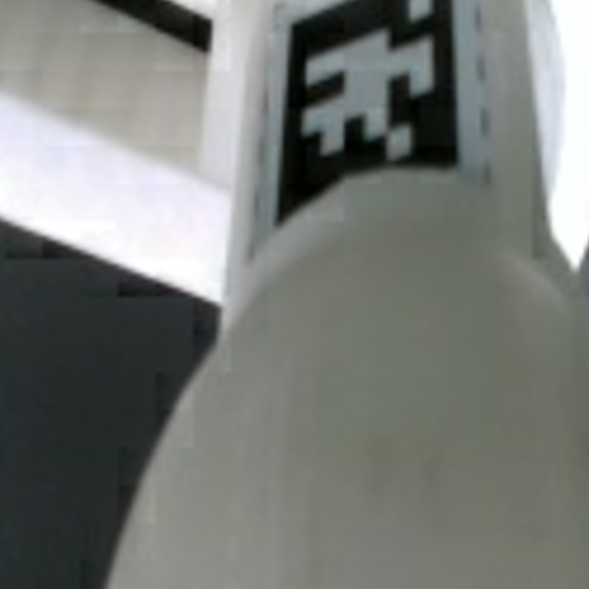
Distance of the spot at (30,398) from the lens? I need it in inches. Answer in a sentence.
The distance from the camera to the spot at (30,398) is 9.6in.
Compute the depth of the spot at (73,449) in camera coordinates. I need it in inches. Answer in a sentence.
The spot at (73,449) lies at roughly 10.0in from the camera.
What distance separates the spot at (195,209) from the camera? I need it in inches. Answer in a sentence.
Looking through the camera, the spot at (195,209) is about 6.8in away.
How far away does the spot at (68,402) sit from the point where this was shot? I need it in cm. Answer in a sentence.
The spot at (68,402) has a depth from the camera of 24.5cm.
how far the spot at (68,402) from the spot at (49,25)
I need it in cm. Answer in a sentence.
The direct distance between the spot at (68,402) and the spot at (49,25) works out to 8.6cm.
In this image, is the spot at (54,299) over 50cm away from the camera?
no
